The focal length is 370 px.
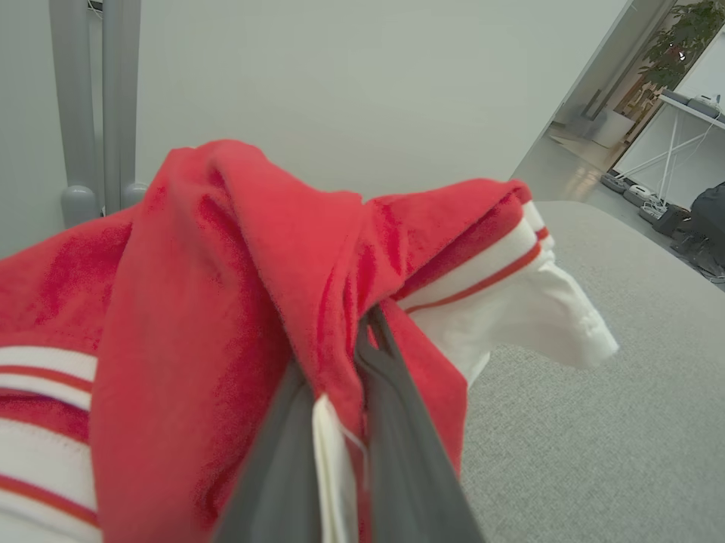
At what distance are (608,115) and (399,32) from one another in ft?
13.381

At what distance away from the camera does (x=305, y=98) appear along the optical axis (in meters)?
0.550

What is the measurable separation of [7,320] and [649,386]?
43.5 centimetres

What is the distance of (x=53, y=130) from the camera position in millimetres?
387

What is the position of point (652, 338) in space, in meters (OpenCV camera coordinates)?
(0.302, 0.071, 0.400)

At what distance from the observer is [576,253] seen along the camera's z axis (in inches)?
20.38

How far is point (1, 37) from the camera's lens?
0.311m

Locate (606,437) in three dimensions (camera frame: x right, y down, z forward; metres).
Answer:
(0.168, 0.115, 0.261)

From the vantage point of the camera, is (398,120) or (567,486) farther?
(398,120)

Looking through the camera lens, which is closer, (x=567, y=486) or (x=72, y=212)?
(x=567, y=486)

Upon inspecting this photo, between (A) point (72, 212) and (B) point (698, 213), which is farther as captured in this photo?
(B) point (698, 213)

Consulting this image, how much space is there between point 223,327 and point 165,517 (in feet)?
0.168

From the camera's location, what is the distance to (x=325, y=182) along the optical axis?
0.687 meters

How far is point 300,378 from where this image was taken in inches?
3.10

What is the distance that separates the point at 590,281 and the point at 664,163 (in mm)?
3046

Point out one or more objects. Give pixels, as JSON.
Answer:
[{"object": "clothing", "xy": [213, 301]}]

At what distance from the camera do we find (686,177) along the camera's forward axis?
8.535ft

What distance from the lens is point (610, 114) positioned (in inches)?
145.27
